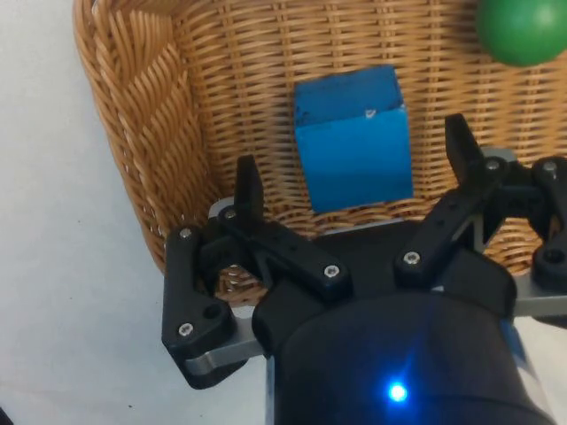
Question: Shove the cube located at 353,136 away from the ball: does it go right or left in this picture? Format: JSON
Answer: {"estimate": "left"}

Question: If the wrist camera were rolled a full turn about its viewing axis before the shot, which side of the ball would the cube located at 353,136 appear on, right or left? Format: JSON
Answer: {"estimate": "left"}

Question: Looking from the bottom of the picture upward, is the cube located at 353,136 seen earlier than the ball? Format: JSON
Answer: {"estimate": "yes"}

